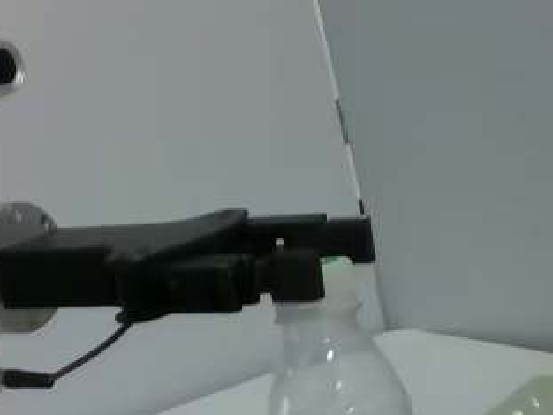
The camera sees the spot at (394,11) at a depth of 90.9 cm.
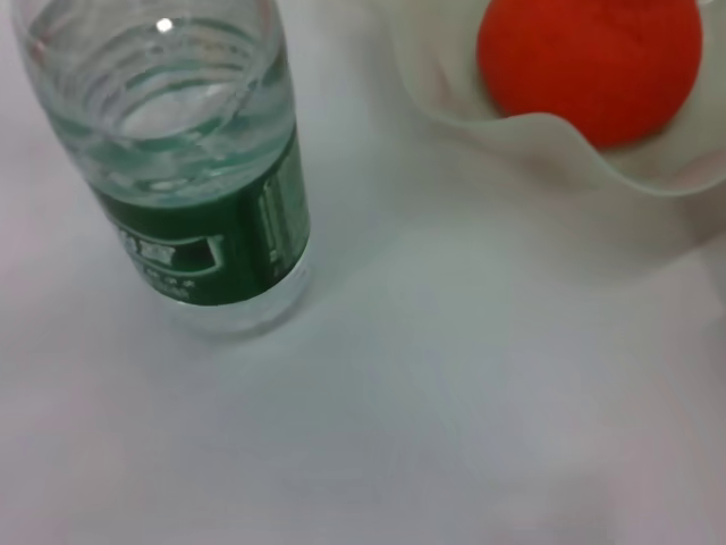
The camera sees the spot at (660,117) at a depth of 25.8 cm.
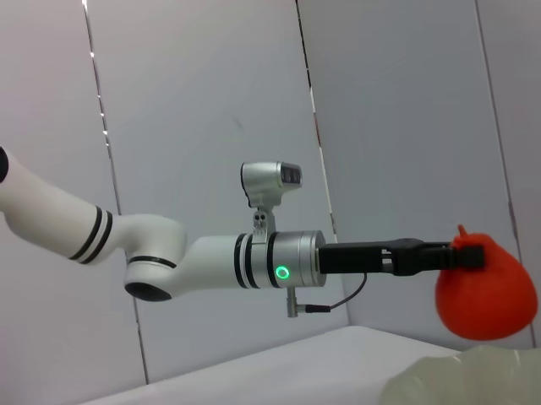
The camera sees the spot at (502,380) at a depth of 55.4 cm.
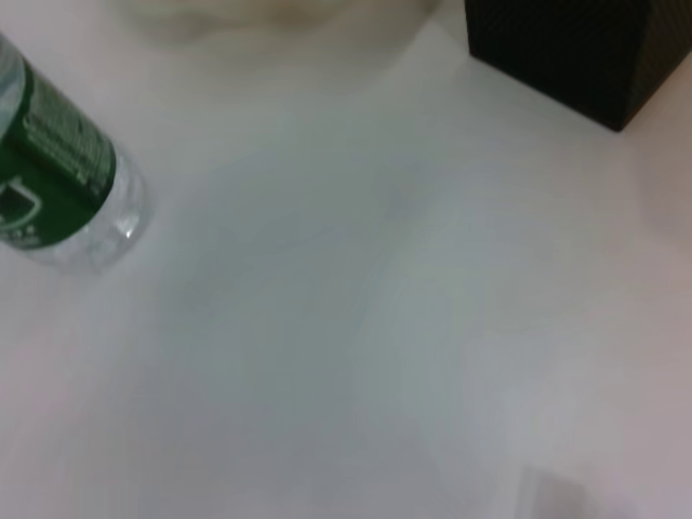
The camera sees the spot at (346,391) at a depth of 23.1 cm.
